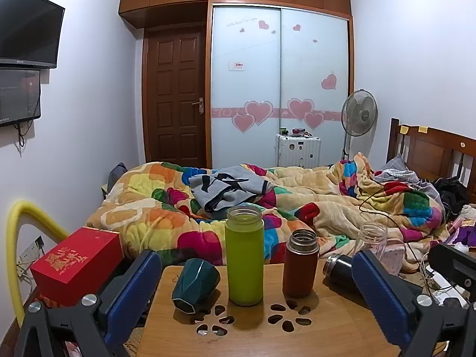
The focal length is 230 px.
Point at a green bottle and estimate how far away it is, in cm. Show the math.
Location: (243, 223)
Opposite edges: (226, 254), (263, 254)
Span in the image = 263 - 226 = 37 px
Physical span ≈ 5.9 cm
Distance from the camera = focal length * physical span / span in the image = 230 * 5.9 / 37 = 36.7 cm
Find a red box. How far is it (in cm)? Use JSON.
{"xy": [77, 267], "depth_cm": 39.3}
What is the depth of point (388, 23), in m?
1.401
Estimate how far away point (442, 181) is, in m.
0.922
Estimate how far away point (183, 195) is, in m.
1.095
